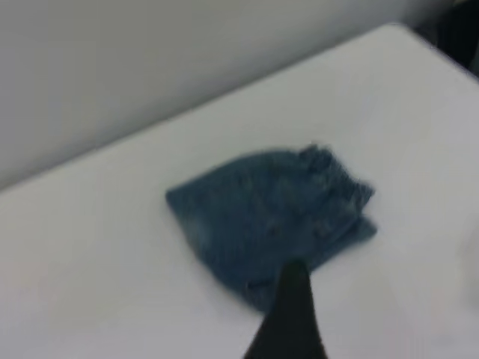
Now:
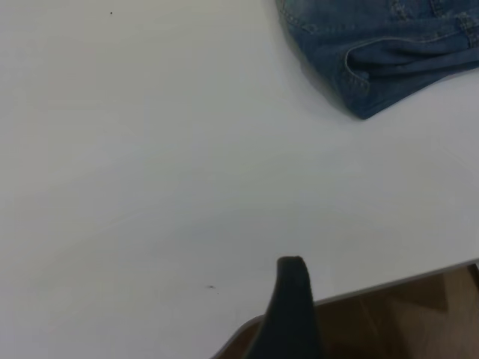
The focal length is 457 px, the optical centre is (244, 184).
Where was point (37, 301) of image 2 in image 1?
out of view
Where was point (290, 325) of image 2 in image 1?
on the gripper
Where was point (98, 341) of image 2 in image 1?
out of view
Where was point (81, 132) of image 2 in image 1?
out of view
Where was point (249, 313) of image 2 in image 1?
out of view
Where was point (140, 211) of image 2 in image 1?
out of view
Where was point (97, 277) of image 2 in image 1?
out of view
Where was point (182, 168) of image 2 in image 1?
out of view
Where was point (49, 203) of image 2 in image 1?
out of view
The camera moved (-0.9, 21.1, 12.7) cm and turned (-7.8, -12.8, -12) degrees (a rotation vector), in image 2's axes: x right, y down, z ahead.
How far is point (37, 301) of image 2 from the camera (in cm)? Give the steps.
Same point in image 1: out of view, so can't triangulate
Estimated depth ~ 39.3 cm
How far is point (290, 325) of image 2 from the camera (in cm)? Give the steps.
Same point in image 1: it moves with the camera, so can't triangulate
Estimated depth ~ 9.2 cm
